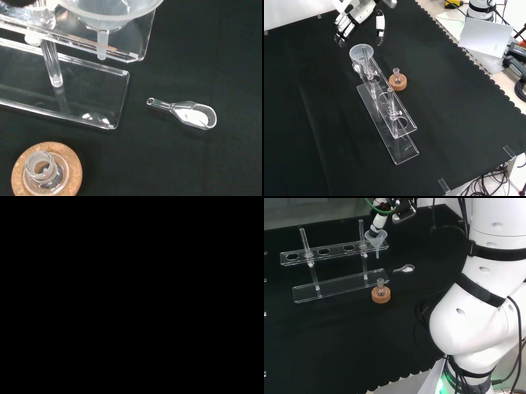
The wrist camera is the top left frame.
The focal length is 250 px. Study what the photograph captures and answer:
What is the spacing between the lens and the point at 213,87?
40.5 centimetres

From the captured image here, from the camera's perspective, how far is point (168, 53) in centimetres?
41.7

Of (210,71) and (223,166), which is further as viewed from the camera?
(210,71)

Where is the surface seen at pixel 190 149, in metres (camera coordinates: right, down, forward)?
(0.084, 0.074, 0.359)

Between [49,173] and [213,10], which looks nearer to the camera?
[49,173]

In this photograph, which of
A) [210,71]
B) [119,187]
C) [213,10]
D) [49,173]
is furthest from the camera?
[213,10]

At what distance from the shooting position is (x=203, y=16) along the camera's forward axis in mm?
461

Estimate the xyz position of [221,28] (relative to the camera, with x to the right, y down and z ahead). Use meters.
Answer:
(0.162, -0.128, 0.457)

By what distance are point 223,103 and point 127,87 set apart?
0.15 m

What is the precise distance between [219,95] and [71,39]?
0.28 m

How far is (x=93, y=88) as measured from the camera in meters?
0.37

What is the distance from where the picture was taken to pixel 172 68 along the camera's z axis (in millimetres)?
407

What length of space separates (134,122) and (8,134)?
0.17 m

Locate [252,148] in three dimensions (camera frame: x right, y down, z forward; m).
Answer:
(0.179, 0.074, 0.377)

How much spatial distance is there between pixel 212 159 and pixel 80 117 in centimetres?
19.6

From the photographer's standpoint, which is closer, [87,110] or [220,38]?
[87,110]

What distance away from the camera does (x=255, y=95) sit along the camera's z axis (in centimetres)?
41.3

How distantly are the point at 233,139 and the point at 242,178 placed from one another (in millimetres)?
56

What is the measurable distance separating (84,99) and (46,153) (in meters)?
0.13

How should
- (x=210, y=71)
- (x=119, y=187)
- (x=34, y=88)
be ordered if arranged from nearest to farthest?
(x=119, y=187)
(x=34, y=88)
(x=210, y=71)

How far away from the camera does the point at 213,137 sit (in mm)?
372

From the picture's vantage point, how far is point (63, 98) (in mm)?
356

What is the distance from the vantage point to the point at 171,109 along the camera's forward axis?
37.1 cm
